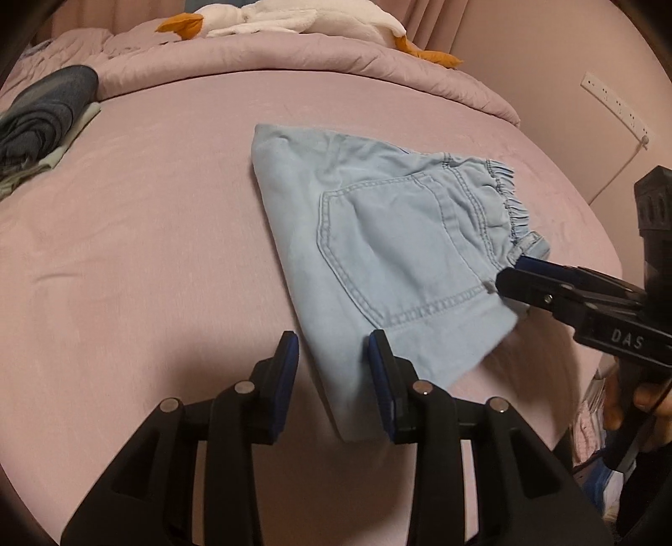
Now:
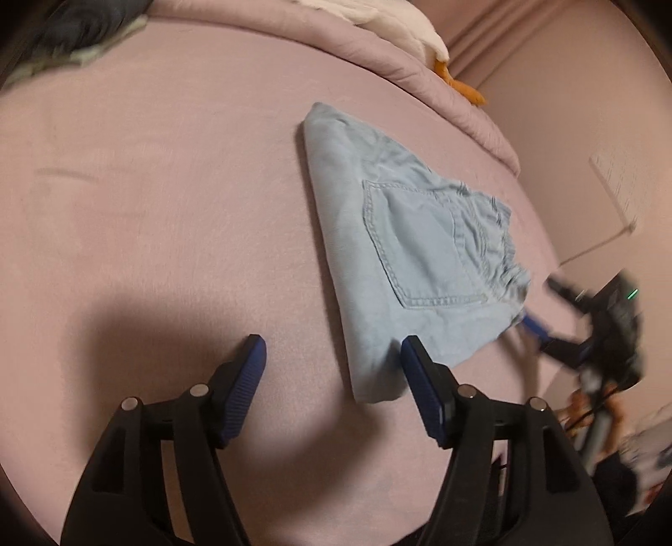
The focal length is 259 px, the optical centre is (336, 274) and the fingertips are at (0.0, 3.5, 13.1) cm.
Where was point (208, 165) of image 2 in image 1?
[168, 230]
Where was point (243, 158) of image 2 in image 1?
[199, 212]
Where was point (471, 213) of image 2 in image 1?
[461, 187]
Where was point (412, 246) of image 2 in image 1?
[388, 253]
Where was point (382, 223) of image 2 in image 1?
[347, 238]
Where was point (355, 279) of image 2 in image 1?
[315, 316]
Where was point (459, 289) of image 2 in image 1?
[454, 286]
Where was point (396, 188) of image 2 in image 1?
[362, 188]
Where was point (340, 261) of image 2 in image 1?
[298, 298]
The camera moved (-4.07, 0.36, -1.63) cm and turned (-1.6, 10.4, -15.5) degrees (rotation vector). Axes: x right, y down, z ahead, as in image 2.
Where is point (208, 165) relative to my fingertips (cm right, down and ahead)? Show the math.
In image 1: (168, 230)
Lens distortion: too large to triangulate
Depth ≈ 13.1 cm
Right of the camera ≈ -7.7 cm
Down from the camera ≈ -6.5 cm
Offset = (right, down, depth) - fingertips = (-7.7, -6.5, 13.1) - (0.0, 3.5, 13.1) = (-7.7, -10.0, 0.0) cm
If I closed now, would that point be between the fingertips? no
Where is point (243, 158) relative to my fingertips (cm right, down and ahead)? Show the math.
In image 1: (199, 212)
Lens distortion: noticeable, but triangulation still works here
With the camera's turn undone = (199, 212) rotated by (1.6, -10.4, 15.5) degrees = (157, 151)
Parallax in x = 157 - 243 = -86 px
Pixels from centre = 157 - 336 = -179 px
Depth = (focal length * move right - pixels from centre * move ahead) / parallax = (259 * (-4.07) - (-179) * (-1.63)) / (-86) = (-1054.13 - 291.77) / (-86) = -1345.9 / (-86) = 15.7 cm
Right of the camera ≈ -6.4 cm
Down from the camera ≈ -8.1 cm
Offset = (right, down, depth) - fingertips = (-6.4, -8.1, 15.7) - (0.0, 3.5, 13.1) = (-6.4, -11.6, 2.6) cm
If I closed now, would that point be between the fingertips? no
